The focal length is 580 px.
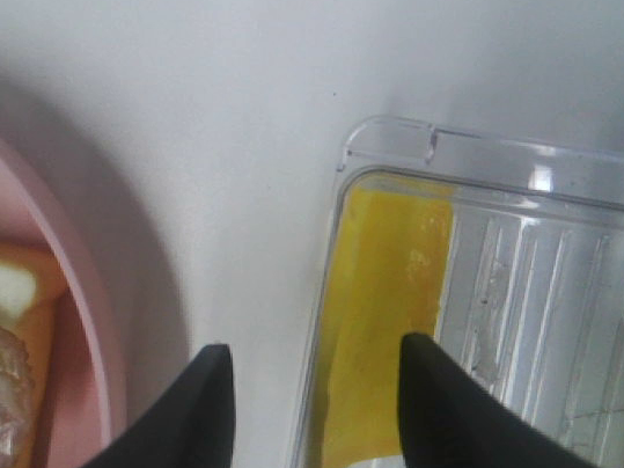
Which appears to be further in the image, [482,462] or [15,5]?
[15,5]

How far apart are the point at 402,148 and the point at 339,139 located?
48 mm

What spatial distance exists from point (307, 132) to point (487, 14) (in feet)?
0.211

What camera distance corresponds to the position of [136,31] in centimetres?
18.0

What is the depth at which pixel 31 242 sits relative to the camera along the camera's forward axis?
177 millimetres

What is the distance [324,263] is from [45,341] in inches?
3.41

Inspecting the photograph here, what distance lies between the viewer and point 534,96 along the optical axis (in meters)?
0.177

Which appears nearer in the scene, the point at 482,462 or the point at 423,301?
the point at 482,462

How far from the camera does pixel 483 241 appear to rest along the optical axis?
18.2 cm

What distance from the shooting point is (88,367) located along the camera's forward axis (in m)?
0.180

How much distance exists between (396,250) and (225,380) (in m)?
0.080

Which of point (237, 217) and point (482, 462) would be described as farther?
point (237, 217)

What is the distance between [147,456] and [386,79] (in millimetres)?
134

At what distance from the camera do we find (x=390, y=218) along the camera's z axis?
17.3 cm

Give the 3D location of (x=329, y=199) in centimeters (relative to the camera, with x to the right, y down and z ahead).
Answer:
(0.5, -1.1, 18.3)

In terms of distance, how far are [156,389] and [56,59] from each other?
110 mm

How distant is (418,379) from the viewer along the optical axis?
0.102 meters

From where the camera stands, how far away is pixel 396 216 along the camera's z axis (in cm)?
17.3

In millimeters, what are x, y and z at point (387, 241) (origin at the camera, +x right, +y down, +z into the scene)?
(22, 2, 173)

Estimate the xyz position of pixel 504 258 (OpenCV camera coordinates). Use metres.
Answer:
(0.060, 0.008, 0.183)

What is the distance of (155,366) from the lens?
0.191 metres
